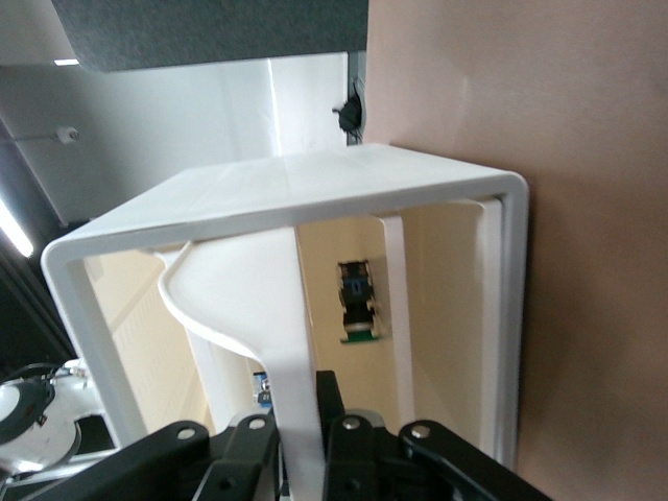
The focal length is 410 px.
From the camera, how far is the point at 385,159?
0.383 metres

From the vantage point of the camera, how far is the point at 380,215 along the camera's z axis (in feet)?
0.828

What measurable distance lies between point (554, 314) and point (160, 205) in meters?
0.284

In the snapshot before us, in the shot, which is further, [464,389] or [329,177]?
[464,389]

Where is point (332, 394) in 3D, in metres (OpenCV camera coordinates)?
(-0.002, 0.047, 0.138)

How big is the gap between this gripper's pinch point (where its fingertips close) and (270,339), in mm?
47

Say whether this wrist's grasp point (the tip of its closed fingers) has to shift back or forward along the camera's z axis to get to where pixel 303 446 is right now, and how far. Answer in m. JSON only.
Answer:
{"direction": "back", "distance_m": 0.043}

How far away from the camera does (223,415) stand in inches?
10.80

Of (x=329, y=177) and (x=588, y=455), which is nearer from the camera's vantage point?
(x=588, y=455)

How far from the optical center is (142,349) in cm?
30.3

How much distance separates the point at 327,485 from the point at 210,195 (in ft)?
0.843

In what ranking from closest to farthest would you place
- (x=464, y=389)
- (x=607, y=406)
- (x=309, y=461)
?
1. (x=309, y=461)
2. (x=607, y=406)
3. (x=464, y=389)

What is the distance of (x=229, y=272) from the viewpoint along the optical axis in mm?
192

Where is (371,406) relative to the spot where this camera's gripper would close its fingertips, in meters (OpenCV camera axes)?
(0.045, 0.093, 0.248)

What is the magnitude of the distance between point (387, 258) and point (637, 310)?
133 mm

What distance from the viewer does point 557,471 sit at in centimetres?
27.3

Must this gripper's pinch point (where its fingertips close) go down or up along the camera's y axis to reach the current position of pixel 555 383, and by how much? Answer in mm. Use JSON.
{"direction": "down", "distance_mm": 22}

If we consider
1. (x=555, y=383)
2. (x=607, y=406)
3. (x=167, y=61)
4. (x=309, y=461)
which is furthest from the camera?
(x=167, y=61)

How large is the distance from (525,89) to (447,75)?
0.399 feet

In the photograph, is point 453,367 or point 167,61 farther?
point 167,61

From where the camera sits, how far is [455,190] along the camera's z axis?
9.70 inches

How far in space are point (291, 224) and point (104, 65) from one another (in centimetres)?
276.4

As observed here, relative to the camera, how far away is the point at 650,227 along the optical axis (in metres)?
0.180

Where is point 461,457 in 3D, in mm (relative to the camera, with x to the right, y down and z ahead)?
(32, 51, 102)

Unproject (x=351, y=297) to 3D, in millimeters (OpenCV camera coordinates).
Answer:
(13, 41, 389)

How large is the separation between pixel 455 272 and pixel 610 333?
13.4 cm

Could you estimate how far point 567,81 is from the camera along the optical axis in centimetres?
21.7
